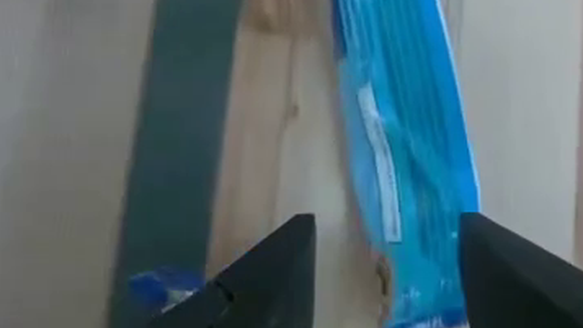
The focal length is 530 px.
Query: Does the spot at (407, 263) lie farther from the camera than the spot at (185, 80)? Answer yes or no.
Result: No
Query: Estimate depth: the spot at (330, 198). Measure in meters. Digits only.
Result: 0.164
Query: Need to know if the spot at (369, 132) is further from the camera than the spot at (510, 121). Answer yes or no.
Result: No
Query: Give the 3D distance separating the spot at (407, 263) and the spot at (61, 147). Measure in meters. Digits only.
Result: 0.106
